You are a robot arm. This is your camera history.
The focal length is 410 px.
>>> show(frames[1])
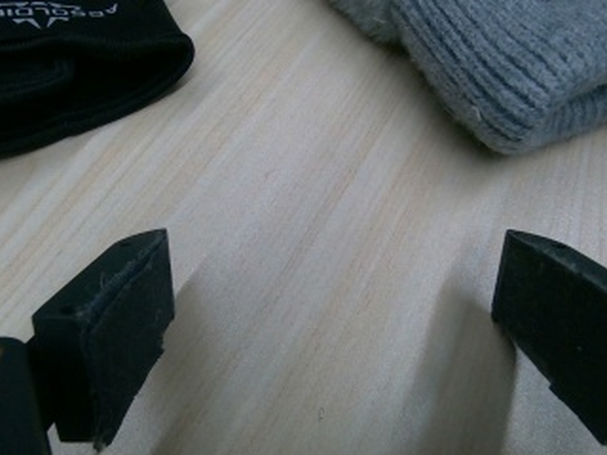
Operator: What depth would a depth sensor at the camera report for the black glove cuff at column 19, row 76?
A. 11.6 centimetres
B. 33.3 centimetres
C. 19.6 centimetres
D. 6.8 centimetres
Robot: A
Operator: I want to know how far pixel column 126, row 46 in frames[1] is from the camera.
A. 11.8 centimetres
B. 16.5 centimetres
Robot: A
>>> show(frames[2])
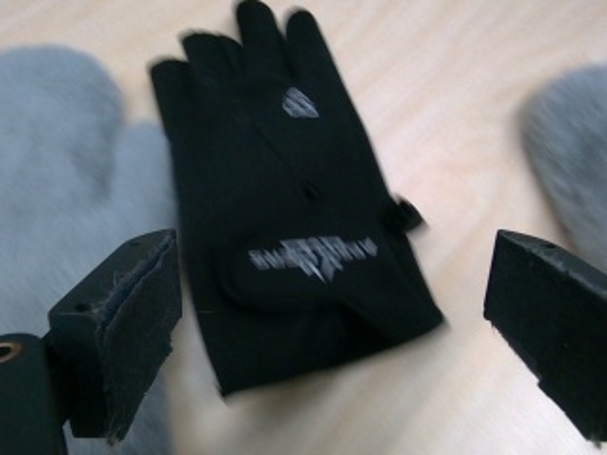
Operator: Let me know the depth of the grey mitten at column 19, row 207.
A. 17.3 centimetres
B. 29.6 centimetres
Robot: A
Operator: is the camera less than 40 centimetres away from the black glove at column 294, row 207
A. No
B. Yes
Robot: B
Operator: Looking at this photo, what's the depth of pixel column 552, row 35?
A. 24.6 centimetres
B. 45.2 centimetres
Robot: A
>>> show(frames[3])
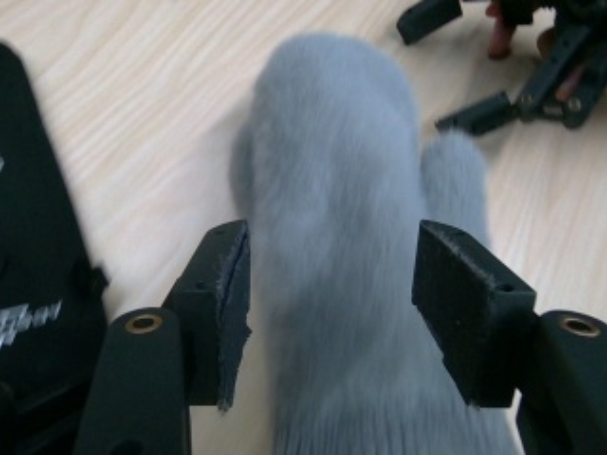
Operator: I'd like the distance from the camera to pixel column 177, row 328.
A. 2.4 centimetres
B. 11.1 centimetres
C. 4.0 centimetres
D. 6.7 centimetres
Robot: D
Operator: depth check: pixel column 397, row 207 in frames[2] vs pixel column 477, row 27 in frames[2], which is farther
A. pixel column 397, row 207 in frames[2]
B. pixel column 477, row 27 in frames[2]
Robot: B
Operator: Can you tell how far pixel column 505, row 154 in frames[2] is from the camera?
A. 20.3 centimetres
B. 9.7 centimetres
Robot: A
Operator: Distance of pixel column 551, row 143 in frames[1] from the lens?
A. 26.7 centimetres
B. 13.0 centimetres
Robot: B
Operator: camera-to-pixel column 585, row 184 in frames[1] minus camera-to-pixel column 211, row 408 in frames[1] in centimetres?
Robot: 3.1 centimetres
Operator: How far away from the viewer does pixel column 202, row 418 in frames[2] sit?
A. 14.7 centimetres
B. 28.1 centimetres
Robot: A
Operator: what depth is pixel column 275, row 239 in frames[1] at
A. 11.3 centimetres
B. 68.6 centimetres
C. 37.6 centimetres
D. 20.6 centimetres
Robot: A
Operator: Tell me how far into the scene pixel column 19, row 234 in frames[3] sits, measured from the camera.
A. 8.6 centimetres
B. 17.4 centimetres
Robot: B
